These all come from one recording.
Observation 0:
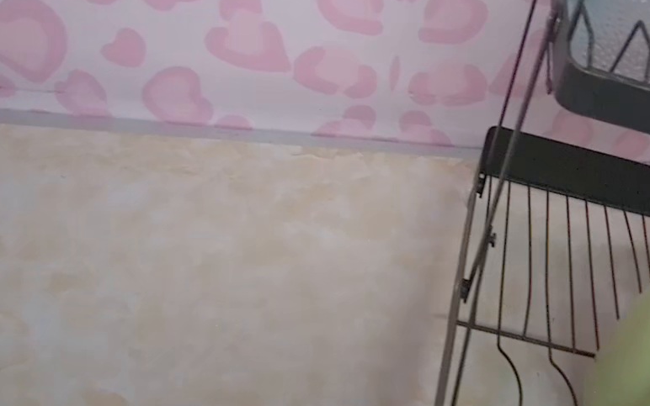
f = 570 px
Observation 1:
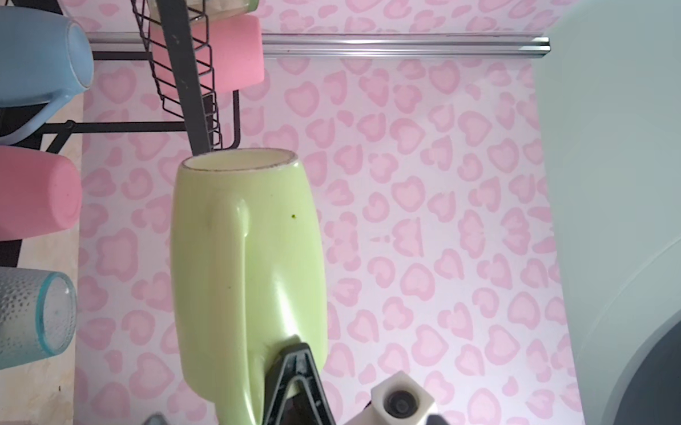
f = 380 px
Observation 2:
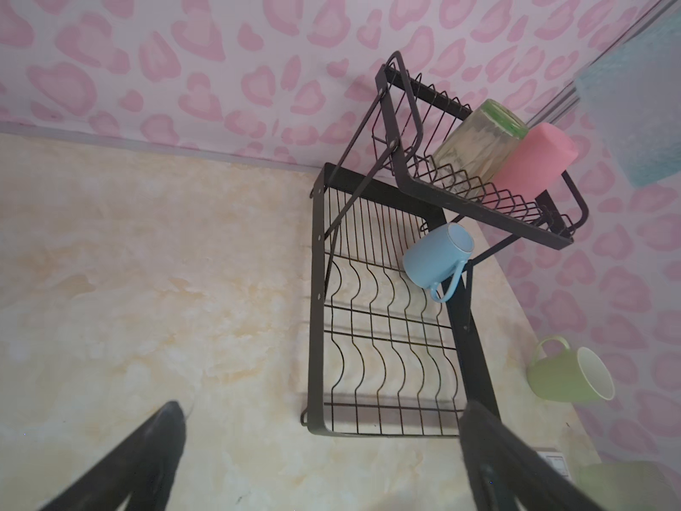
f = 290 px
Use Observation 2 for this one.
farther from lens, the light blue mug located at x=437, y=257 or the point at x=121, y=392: The light blue mug located at x=437, y=257
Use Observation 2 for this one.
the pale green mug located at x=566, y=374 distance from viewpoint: 53 cm
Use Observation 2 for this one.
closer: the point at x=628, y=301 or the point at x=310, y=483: The point at x=310, y=483
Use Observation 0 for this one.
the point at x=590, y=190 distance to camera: 46 cm
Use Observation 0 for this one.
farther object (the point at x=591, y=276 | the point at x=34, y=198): The point at x=34, y=198
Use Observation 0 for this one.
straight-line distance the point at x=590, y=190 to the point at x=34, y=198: 43 cm
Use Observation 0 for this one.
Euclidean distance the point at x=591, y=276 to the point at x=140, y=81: 42 cm
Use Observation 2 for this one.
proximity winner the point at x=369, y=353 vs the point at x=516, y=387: The point at x=369, y=353
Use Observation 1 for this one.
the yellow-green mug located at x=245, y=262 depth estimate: 15 cm
